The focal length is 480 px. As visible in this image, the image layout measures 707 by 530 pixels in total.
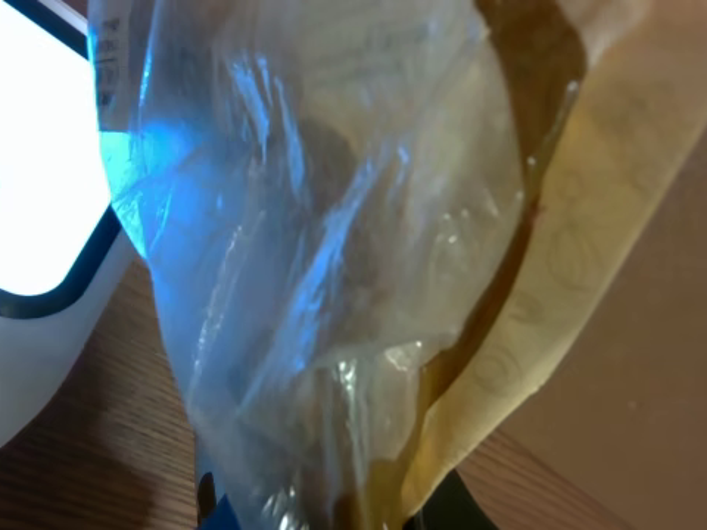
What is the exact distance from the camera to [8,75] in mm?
140

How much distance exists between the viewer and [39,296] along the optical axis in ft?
0.442

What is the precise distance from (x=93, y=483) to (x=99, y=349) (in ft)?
0.172

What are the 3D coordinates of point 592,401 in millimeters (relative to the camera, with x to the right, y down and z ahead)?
(183, 104, 360)

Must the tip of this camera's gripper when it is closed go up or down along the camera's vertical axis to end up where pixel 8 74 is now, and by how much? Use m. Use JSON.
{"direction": "up", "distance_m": 0.090}

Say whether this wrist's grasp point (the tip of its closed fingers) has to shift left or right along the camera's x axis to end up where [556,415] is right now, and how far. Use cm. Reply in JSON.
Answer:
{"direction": "right", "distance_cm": 15.3}

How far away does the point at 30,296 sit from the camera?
13.3 centimetres

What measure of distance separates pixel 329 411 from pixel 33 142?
0.122 m

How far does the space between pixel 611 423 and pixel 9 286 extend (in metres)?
0.403

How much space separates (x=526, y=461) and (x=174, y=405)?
0.930 ft

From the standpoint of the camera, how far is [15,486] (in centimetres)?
16.8

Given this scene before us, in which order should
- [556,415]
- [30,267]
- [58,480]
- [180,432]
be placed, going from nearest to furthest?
[30,267], [58,480], [180,432], [556,415]

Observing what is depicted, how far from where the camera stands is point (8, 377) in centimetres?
14.5

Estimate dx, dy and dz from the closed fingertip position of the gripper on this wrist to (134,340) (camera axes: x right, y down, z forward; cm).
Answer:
(-9.9, -0.1, 12.0)

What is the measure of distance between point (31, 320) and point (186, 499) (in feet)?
0.365

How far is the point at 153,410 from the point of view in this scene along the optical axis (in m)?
0.210

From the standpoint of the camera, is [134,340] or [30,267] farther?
[134,340]

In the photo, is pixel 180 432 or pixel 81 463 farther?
pixel 180 432

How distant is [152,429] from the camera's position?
0.207 m

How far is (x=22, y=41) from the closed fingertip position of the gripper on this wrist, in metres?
0.154

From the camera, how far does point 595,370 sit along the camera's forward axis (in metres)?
0.346

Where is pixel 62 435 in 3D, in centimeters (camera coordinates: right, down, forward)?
(-11.1, 6.5, 18.4)

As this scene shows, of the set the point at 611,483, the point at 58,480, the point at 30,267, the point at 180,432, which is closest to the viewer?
the point at 30,267

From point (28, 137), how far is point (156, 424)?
5.01 inches

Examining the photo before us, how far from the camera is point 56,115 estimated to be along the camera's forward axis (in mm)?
148

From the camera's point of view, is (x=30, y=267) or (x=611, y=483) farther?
(x=611, y=483)

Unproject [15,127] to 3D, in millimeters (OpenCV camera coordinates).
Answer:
(-97, -40, 138)
